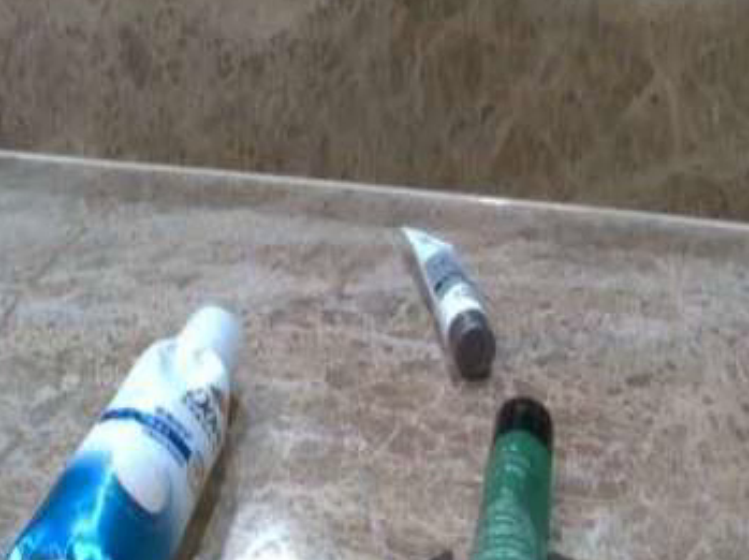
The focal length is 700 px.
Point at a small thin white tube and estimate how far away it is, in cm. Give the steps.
Position in the image: (449, 297)
Edges: (430, 309), (477, 289)
Apparent size = √((477 − 430)² + (309 − 289)²) = 51 px
Real size ≈ 2.5 cm
Distance from the camera = focal length × real size ÷ apparent size = 700 × 2.5 ÷ 51 = 34.3 cm
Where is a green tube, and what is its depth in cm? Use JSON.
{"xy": [505, 533], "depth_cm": 22.3}
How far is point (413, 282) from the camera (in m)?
0.39
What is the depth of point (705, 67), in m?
0.45
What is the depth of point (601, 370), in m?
0.34
